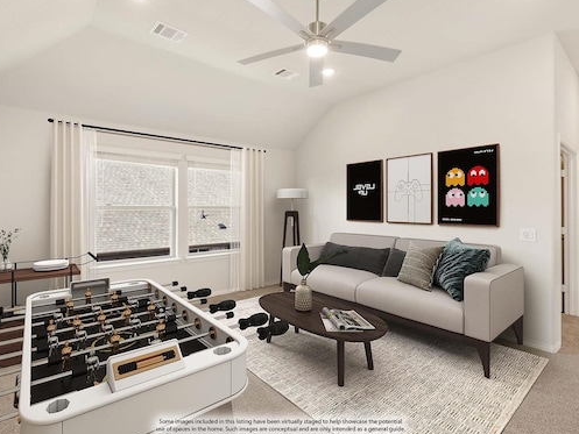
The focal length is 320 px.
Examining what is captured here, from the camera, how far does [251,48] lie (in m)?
3.01

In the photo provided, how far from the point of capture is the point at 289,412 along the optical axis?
207cm

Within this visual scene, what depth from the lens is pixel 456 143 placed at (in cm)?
348

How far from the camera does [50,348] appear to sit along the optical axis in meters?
1.31

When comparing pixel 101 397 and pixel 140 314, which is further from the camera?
pixel 140 314

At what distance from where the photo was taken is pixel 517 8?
2448mm

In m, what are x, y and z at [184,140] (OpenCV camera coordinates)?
(-1.40, -1.03, 4.20)

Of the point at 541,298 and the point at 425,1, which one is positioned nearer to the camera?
the point at 425,1

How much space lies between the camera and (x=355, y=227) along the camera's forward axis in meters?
4.49

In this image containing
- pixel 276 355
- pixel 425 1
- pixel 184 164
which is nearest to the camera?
pixel 425 1

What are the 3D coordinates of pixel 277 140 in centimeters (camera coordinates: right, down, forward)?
(-19, -122, 505)

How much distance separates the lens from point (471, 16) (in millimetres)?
2555

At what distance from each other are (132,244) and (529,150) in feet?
14.2

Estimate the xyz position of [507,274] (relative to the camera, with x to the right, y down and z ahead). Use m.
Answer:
(1.75, 0.45, 2.68)

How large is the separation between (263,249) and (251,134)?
1.76 m

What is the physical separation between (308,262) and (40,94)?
10.1 ft

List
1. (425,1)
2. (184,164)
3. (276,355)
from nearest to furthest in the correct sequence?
(425,1)
(276,355)
(184,164)

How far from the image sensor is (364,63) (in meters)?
3.42

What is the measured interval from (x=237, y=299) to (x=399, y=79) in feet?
11.4

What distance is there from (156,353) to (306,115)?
169 inches

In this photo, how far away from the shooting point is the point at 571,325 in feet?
11.5

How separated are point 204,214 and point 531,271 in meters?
3.77
